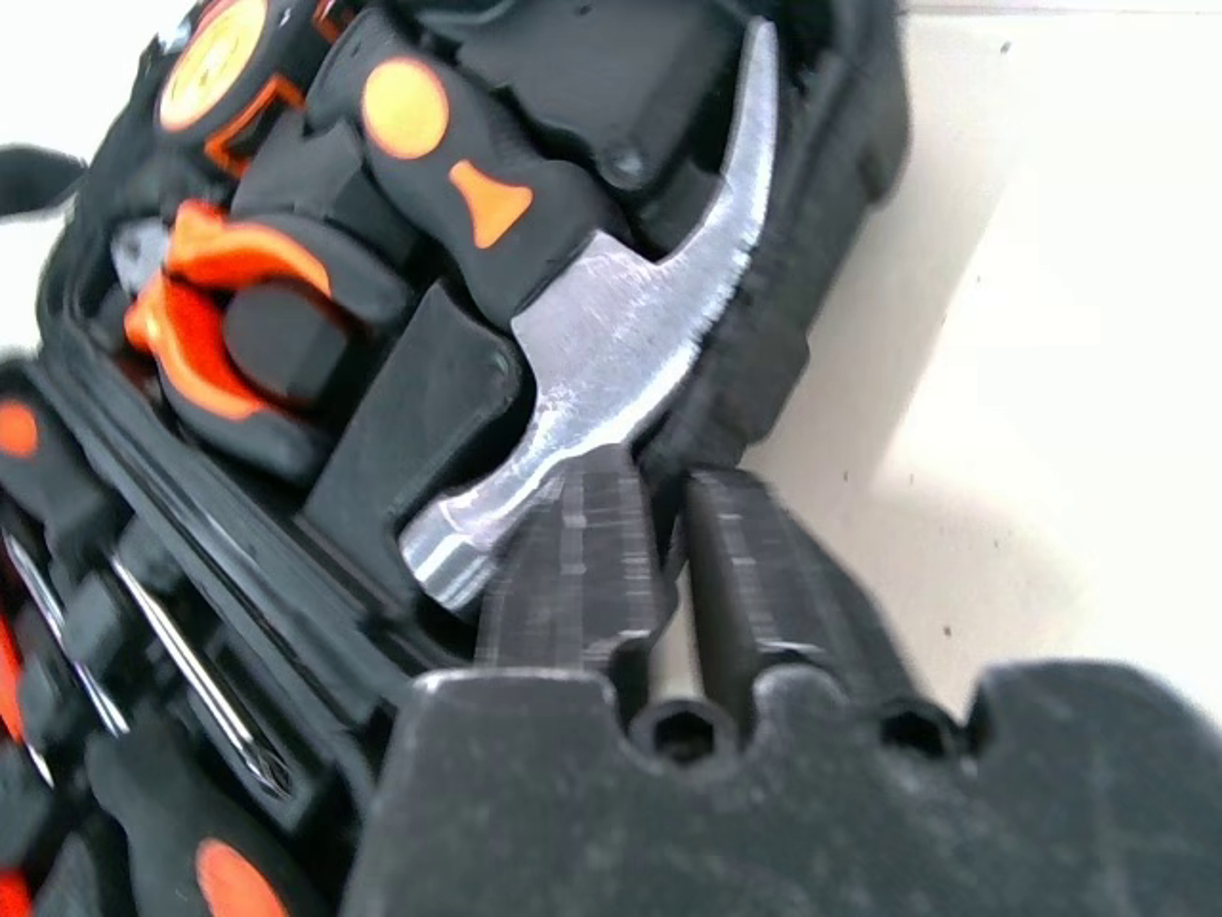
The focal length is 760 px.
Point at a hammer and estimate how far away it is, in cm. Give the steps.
Location: (611, 363)
Edges: (414, 576), (776, 132)
Size in pixels = √((776 − 414)² + (576 − 132)²) = 573 px
Real size ≈ 8.4 cm
Distance from the camera = focal length × real size ÷ size in pixels = 760 × 8.4 ÷ 573 = 11.1 cm
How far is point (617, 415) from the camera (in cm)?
10.1
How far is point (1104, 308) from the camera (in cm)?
10.6
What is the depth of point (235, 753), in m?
0.14
